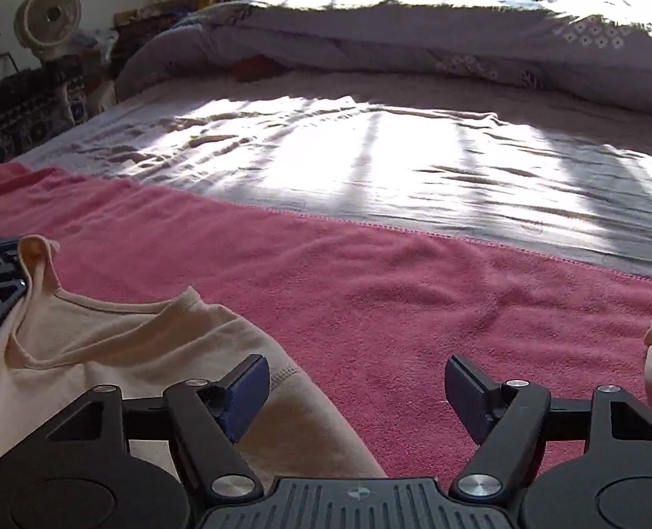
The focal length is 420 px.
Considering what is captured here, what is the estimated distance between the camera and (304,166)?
1.438ft

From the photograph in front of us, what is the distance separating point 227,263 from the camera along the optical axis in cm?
30.3

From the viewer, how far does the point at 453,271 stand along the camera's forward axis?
278mm

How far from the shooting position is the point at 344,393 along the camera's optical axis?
8.00 inches

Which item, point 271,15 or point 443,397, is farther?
point 271,15

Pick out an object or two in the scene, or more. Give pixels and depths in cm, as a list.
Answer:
- pink blanket (405, 282): 27.3 cm

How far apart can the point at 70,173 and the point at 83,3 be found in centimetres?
176.8

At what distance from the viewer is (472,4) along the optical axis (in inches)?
25.61

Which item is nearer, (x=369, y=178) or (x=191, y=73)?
(x=369, y=178)

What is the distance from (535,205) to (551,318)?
0.490ft

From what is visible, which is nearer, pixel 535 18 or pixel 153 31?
pixel 535 18

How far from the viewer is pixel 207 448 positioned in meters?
0.07

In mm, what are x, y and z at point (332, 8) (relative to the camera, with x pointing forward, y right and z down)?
(756, 4, -533)

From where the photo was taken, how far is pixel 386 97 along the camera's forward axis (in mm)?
632

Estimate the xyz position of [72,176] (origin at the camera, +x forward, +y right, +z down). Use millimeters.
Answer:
(484, -345, -118)

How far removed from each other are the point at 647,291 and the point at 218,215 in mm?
355

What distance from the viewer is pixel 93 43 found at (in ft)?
5.03

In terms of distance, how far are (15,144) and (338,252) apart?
1.58m
